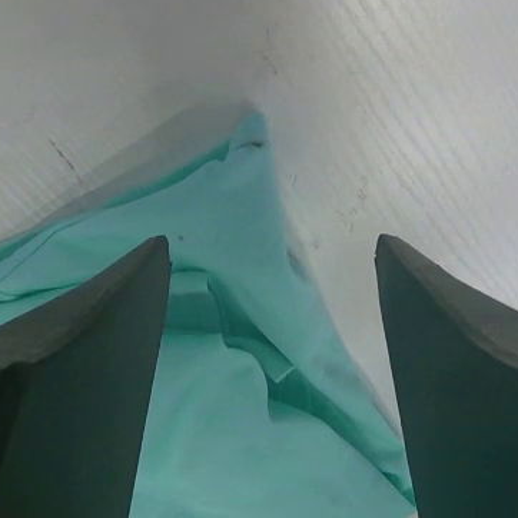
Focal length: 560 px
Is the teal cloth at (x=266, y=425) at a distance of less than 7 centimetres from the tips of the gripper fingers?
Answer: No.
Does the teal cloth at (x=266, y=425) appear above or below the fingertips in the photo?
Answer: Below.
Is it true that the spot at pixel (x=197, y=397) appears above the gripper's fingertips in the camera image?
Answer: No.
